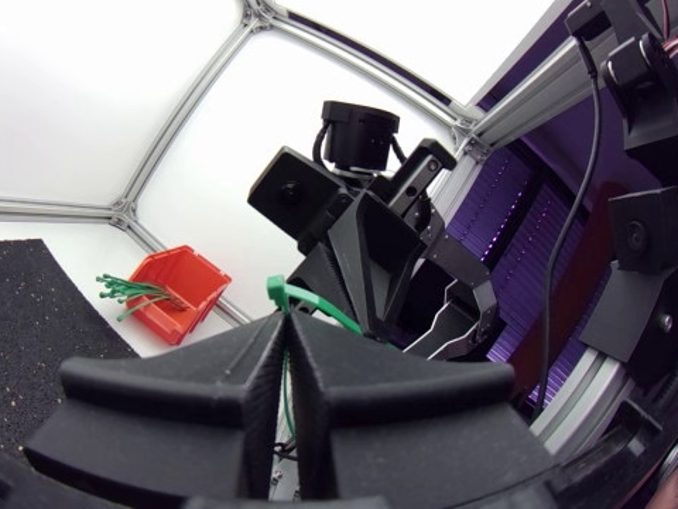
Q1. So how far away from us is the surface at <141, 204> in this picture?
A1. Approximately 813 mm

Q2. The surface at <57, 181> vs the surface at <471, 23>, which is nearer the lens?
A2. The surface at <471, 23>

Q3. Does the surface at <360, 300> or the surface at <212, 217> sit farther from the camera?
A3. The surface at <212, 217>

